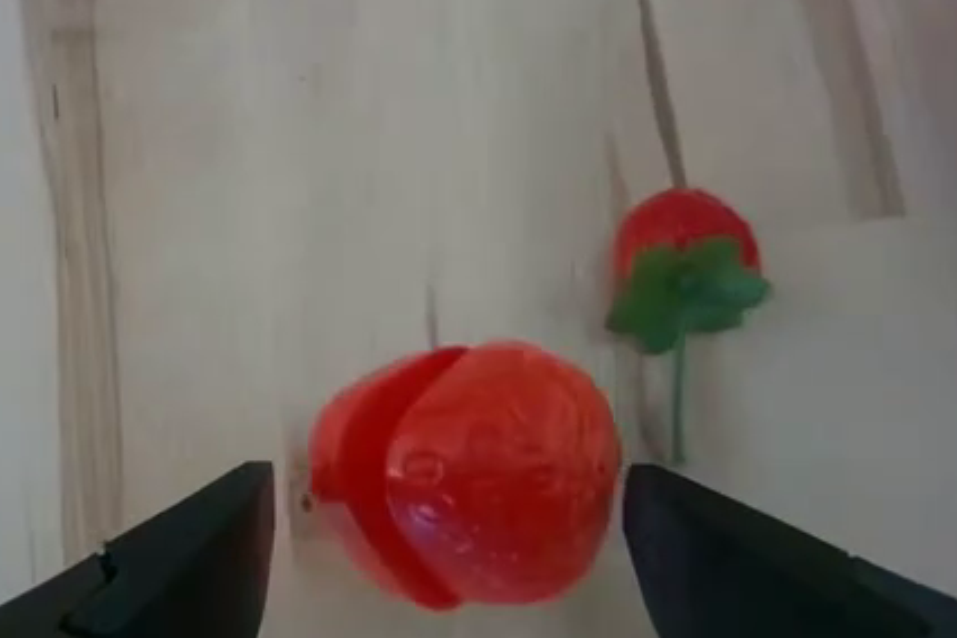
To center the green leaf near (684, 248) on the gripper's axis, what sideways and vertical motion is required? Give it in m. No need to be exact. Move 0.04 m to the right and 0.03 m up.
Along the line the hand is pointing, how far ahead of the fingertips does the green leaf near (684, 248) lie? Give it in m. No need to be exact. Roughly 0.03 m.
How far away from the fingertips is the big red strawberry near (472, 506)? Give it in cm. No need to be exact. I'd put it at 1 cm.
